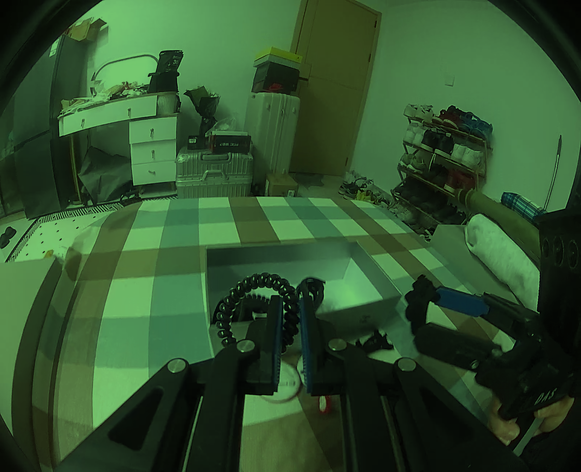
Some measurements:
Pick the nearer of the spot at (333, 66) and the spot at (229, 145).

the spot at (229, 145)

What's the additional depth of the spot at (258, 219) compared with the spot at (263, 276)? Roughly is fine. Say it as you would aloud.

twenty-seven centimetres

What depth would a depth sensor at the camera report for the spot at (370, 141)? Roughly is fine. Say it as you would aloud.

two hundred one centimetres

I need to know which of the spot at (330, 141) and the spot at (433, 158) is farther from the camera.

the spot at (330, 141)

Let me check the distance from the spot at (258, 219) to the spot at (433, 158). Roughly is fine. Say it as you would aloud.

one hundred thirty-eight centimetres

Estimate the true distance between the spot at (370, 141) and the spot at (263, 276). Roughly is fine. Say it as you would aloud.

two hundred thirty-three centimetres

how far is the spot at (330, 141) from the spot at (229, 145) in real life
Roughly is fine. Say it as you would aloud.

one hundred thirty-one centimetres

